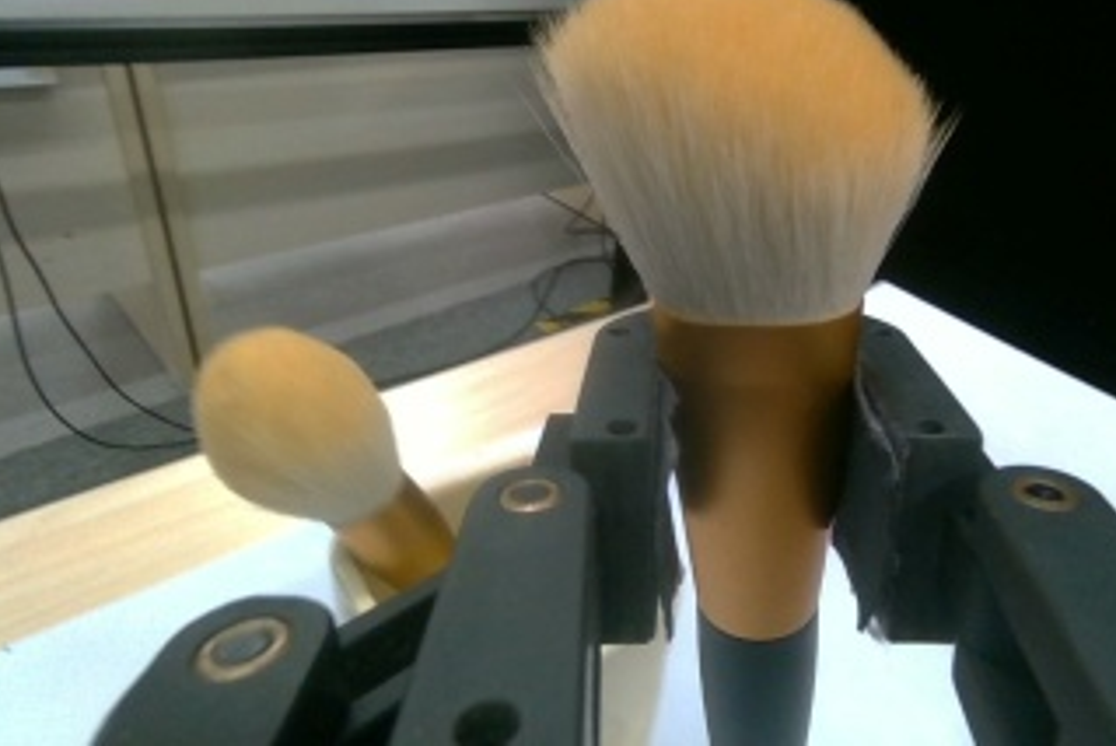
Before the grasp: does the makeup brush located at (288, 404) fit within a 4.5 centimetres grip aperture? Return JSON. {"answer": true}
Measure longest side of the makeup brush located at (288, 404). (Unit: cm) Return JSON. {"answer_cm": 7.2}
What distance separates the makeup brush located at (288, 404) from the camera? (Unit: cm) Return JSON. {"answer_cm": 17.7}
